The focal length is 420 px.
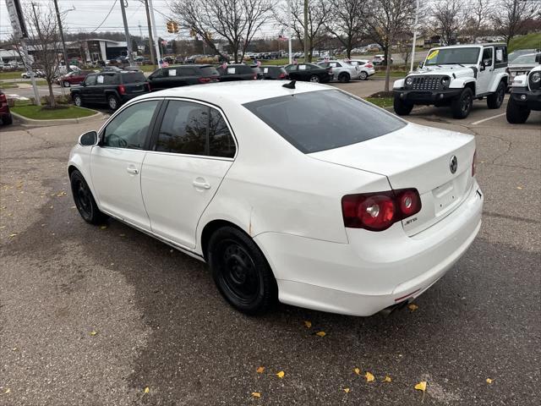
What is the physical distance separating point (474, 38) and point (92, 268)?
35.8 m

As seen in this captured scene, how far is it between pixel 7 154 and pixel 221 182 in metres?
8.88

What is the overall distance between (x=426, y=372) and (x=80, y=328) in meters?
2.37

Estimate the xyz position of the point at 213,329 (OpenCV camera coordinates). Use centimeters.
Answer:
(-40, 89, 296)

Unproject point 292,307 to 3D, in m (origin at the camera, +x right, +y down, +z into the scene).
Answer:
(0.17, 0.79, 3.17)

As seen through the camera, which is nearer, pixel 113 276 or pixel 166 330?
pixel 166 330

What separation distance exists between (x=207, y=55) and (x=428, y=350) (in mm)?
72976

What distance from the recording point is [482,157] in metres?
7.20

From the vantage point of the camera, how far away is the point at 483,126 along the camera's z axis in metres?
10.2

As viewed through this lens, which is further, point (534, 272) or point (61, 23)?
point (61, 23)

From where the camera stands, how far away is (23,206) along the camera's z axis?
586 centimetres

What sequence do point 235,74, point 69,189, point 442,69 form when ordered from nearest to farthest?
point 69,189
point 442,69
point 235,74

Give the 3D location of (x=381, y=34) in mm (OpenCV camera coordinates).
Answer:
(4984, -7562, 18750)

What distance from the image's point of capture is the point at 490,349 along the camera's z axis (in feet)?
8.63

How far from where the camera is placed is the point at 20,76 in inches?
2073

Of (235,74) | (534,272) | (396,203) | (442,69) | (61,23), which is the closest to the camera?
(396,203)

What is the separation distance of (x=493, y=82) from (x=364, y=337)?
12.2 meters

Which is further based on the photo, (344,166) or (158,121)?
(158,121)

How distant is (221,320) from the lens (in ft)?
10.0

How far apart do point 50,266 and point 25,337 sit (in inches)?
45.9

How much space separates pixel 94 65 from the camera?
2889 inches

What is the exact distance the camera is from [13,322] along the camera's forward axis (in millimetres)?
3152

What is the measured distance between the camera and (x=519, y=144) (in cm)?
808
